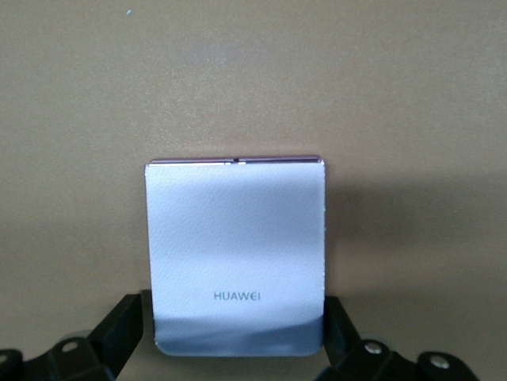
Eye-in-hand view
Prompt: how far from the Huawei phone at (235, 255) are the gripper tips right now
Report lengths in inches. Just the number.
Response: 2.0

